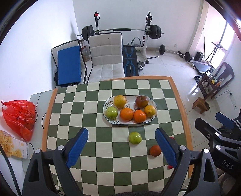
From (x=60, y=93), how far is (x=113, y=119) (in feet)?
1.41

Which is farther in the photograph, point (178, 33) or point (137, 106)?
point (178, 33)

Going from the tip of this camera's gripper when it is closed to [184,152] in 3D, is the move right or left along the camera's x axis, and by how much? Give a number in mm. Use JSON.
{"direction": "right", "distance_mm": 61}

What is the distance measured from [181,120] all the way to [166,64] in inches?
73.27

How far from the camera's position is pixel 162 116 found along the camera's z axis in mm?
471

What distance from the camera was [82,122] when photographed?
0.46m

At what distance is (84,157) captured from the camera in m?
0.36

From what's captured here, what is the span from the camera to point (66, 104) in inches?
20.00

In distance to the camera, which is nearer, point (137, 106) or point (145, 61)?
point (137, 106)

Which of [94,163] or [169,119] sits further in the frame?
[169,119]

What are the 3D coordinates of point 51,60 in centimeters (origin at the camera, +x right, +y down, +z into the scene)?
(-89.6, -53.5, 85.7)

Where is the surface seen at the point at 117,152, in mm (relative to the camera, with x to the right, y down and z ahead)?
(-18, 232, 385)

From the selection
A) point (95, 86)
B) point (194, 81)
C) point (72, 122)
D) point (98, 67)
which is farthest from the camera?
point (194, 81)

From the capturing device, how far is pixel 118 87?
0.56 m

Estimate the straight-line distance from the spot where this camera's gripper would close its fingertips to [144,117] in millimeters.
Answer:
303

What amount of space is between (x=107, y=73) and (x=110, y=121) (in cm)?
76.2

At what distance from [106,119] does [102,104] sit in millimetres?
108

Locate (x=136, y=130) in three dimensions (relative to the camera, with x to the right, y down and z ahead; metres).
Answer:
(0.077, 0.141, 0.436)

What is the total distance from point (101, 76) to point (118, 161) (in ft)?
2.98

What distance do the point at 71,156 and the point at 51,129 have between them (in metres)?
0.53

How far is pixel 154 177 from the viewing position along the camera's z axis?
31.2 centimetres

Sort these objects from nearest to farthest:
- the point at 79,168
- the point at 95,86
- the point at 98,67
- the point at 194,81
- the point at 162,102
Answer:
1. the point at 79,168
2. the point at 162,102
3. the point at 95,86
4. the point at 98,67
5. the point at 194,81

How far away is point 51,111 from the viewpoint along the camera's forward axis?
48.3 cm

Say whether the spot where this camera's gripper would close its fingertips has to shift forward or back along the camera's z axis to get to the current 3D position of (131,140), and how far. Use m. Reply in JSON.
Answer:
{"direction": "forward", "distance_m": 0.248}

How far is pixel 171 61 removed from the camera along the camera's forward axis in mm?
1940

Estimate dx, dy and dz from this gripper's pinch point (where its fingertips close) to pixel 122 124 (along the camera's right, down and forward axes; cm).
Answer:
(0.6, 6.9, 29.3)

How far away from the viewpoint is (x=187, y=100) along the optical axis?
1368 millimetres
